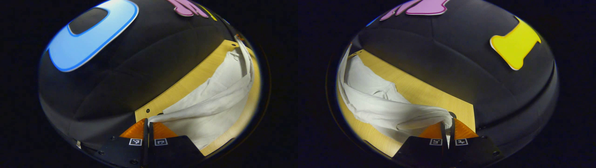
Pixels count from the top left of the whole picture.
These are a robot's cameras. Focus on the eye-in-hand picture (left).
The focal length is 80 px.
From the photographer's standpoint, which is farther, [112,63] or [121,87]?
[121,87]

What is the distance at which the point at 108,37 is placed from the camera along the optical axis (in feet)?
0.359

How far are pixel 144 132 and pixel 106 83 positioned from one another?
18.0 centimetres

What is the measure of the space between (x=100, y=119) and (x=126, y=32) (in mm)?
411

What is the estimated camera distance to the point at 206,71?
28.4cm

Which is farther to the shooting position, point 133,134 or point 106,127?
point 106,127

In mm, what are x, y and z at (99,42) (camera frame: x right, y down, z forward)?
(-108, -107, 107)

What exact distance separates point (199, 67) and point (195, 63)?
62mm

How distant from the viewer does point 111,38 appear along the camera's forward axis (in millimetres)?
114

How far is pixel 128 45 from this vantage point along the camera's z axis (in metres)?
0.146

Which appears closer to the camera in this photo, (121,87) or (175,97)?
(121,87)

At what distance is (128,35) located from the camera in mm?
127

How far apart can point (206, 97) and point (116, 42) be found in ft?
1.094

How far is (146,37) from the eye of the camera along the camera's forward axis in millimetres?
146

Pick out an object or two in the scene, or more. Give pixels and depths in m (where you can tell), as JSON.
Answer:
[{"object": "wooden table", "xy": [186, 86], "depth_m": 0.316}, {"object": "pale trousers", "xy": [209, 109]}]

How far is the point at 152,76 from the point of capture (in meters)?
0.249

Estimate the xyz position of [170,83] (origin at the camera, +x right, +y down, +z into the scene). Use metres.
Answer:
(0.099, -0.012, 0.329)

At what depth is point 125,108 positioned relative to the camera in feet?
1.047
